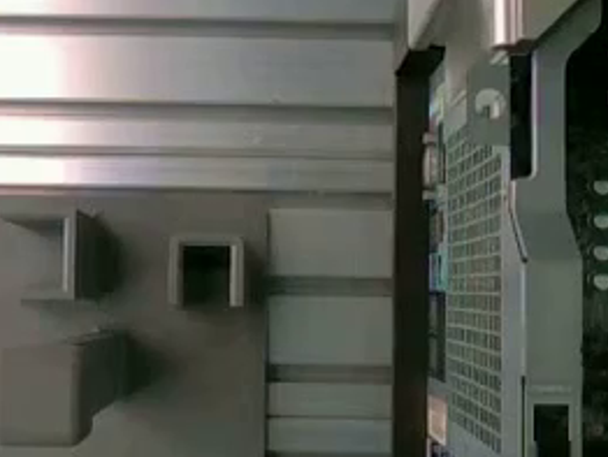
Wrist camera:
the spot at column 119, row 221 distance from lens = 0.417 m
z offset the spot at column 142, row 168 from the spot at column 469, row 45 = 0.083 m
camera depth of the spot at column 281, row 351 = 0.421 m
